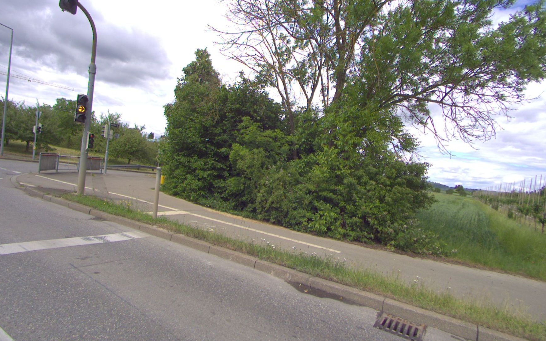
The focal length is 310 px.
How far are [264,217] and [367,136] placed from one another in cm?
527

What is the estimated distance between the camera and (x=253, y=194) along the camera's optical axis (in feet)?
38.7

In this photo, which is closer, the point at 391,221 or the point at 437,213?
the point at 391,221

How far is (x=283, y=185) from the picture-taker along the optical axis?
36.8ft

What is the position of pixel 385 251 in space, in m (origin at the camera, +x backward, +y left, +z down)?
(-9.23, -3.39, 2.34)

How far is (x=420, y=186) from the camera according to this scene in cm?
1079

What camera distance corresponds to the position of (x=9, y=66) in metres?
25.2

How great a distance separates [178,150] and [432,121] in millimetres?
10798

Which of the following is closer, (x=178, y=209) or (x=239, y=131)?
(x=178, y=209)

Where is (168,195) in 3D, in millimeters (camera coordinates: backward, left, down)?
(-14585, 4991, 1151)

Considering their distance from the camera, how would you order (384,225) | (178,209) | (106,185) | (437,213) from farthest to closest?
(437,213) → (106,185) → (178,209) → (384,225)

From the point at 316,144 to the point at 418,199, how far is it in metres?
4.20

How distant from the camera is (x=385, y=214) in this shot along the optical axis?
9727 mm

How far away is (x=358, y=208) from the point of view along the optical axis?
1008 centimetres

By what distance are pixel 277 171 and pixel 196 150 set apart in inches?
211

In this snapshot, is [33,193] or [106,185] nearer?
[33,193]

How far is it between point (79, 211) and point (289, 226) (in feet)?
20.6

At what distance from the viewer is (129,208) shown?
327 inches

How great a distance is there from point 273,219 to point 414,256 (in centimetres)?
459

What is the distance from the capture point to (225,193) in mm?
12838

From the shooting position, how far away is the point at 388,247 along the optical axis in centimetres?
989

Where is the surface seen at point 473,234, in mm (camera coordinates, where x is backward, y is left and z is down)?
(-13468, -8841, 2731)

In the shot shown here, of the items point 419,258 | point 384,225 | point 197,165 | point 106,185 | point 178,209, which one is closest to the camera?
point 419,258
